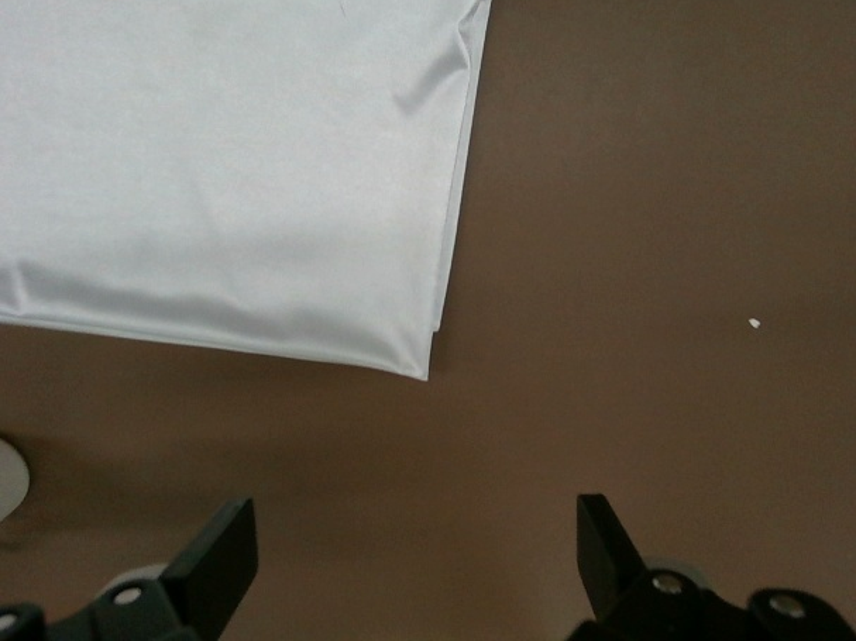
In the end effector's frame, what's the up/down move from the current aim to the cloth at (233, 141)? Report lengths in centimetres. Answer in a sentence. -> In the end effector frame, the vertical misalignment between the approach axis and the cloth is 15.9 cm up.
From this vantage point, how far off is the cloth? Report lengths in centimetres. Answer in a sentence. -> The cloth appears at a camera distance of 43.9 cm.
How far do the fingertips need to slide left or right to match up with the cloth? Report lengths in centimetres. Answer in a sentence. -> Measured sideways from the fingers, the position of the cloth is 16.5 cm left.
